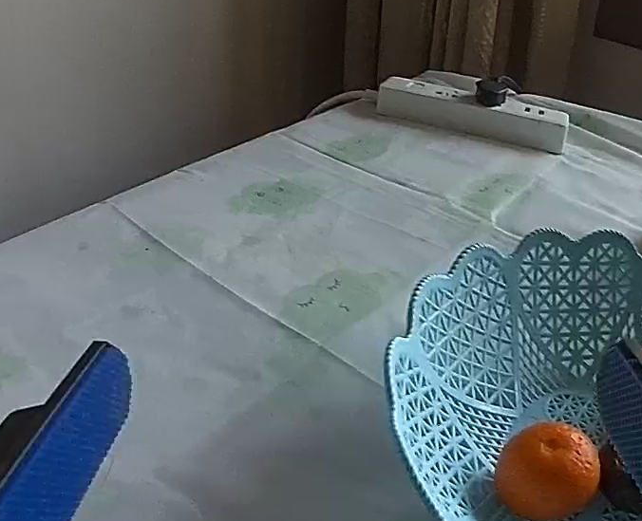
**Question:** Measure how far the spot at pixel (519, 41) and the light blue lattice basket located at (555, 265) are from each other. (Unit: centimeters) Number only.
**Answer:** 61.9

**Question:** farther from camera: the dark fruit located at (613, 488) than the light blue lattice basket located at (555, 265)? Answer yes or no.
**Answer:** no

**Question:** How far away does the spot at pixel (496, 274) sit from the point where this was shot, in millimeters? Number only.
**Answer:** 264

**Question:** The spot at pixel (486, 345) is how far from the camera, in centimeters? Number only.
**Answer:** 25.6

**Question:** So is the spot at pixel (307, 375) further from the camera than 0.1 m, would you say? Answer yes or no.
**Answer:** yes

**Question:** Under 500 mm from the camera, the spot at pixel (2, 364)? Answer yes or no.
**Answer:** yes

